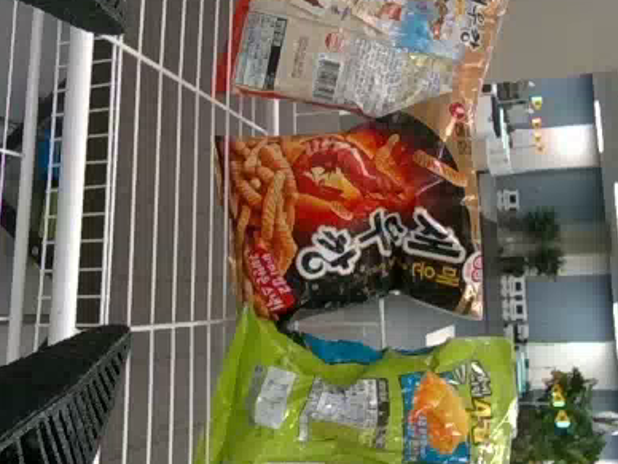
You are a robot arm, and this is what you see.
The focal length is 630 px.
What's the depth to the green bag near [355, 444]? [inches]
18.2 inches

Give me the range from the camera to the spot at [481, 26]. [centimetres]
48.3 centimetres

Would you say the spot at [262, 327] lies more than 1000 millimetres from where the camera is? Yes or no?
no

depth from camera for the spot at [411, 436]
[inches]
18.1 inches

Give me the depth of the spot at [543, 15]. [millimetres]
1647 millimetres

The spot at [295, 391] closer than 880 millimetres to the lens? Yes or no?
yes

